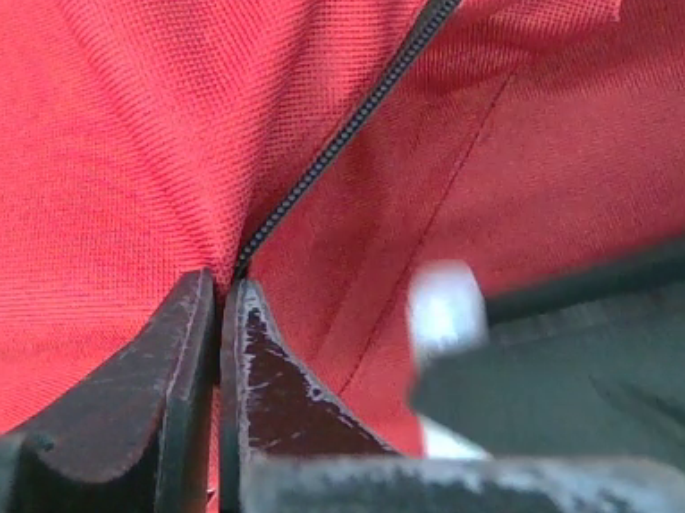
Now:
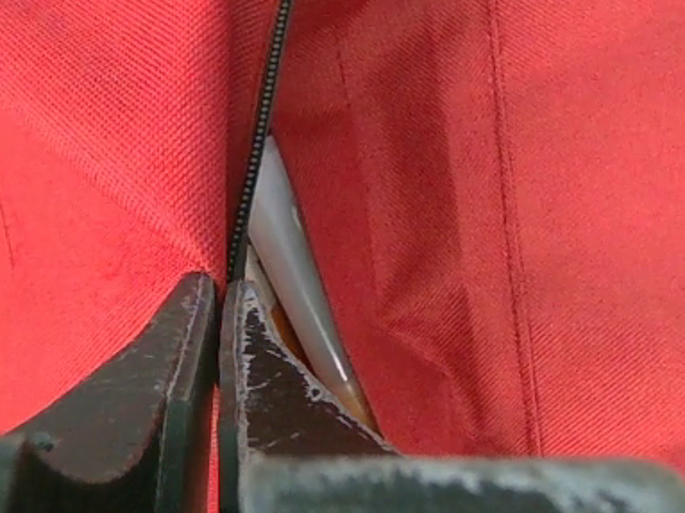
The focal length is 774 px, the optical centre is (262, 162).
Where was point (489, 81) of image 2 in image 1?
hidden
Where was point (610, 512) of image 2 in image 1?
on the gripper
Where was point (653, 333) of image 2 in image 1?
hidden
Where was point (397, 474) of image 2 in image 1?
on the gripper
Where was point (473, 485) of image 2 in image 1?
on the gripper
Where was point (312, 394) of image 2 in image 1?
on the gripper
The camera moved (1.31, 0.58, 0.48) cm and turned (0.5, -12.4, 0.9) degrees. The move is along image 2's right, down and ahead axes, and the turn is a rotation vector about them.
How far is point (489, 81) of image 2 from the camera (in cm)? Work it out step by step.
In image 1: hidden, so can't triangulate
Depth by eye ≈ 21.5 cm
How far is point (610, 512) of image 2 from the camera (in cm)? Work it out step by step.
In image 1: it moves with the camera, so can't triangulate
Depth by eye ≈ 3.1 cm
